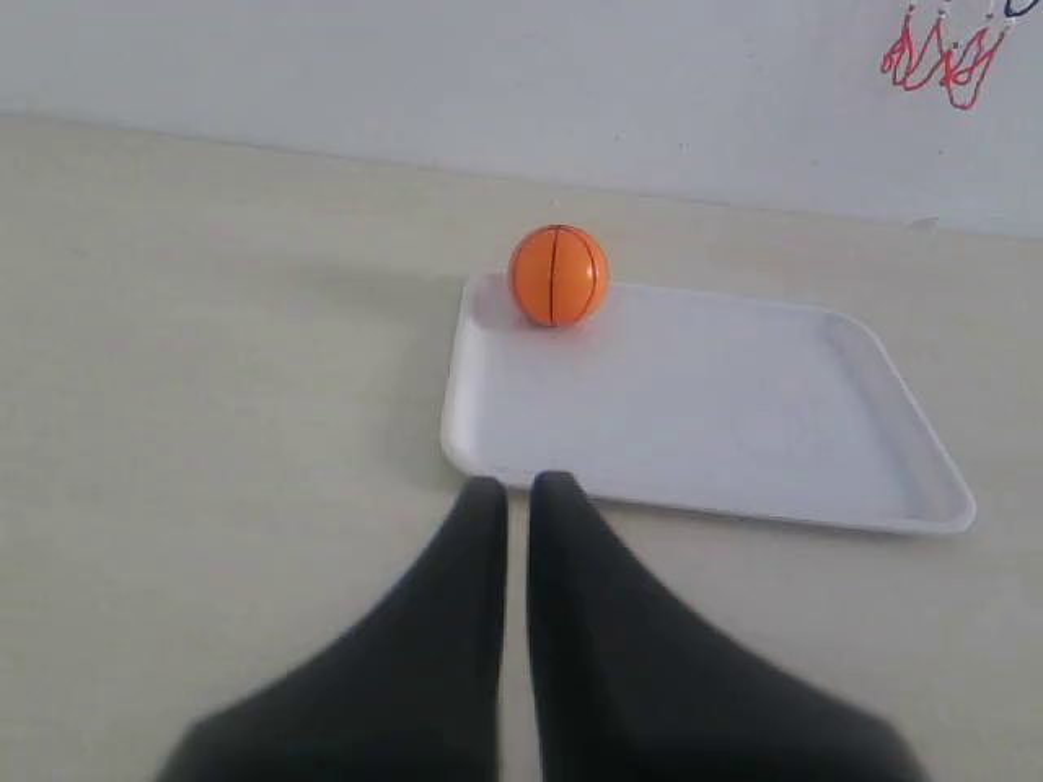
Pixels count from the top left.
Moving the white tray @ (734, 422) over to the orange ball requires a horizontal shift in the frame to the left.
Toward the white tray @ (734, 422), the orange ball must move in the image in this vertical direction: down.
